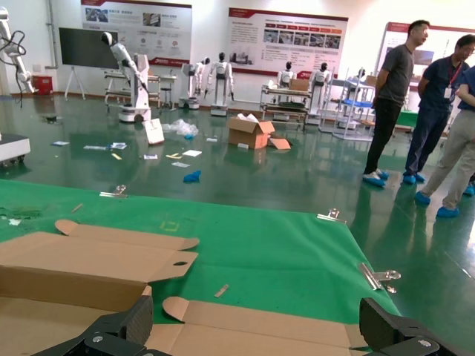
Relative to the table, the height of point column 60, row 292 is 0.023 m.
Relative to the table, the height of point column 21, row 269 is 0.053 m.
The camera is 0.348 m above the table.
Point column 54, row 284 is 0.035 m above the table.
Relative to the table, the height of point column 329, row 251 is 0.000 m.
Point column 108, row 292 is 0.034 m above the table.
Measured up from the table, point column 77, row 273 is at 0.055 m.
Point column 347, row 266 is 0.000 m above the table.
